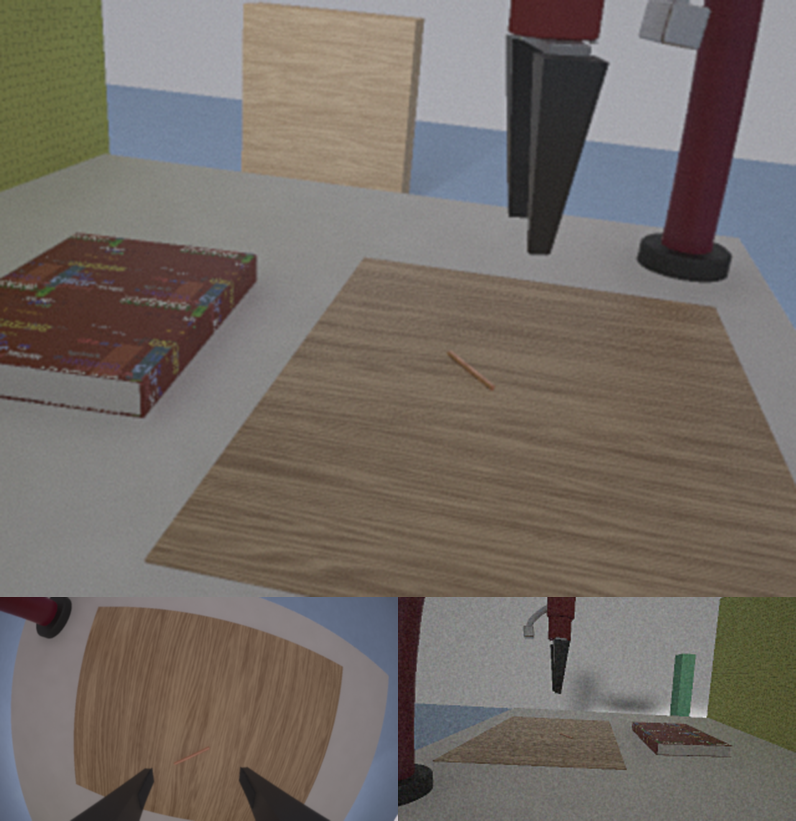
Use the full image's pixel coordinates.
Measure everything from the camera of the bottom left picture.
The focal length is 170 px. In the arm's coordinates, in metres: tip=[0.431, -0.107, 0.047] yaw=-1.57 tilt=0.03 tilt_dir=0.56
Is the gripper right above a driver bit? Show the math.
Driver bit: pixel (192, 755)
Spot straight below the gripper: (197, 739)
Gap right in the image ≈ -0.007 m
Gap up in the image ≈ -0.024 m
Image right, in the arm's axes = (cos(yaw), sin(yaw)) = (cos(-1.57), sin(-1.57)) = (0.001, -1.000)
Image up, in the arm's axes = (-sin(yaw), cos(yaw)) = (1.000, 0.001)
Move = gap right × image right + gap up × image up = -0.007 × (0.001, -1.000) + (-0.024) × (1.000, 0.001) = (-0.024, 0.007) m
Target = tip + move = (0.431, -0.107) + (-0.024, 0.007) = (0.407, -0.100) m
Length of the move = √((-0.024)² + 0.007²) = 0.025 m
Lined up (within 0.02 m)? 0.025 ≥ 0.02, so no
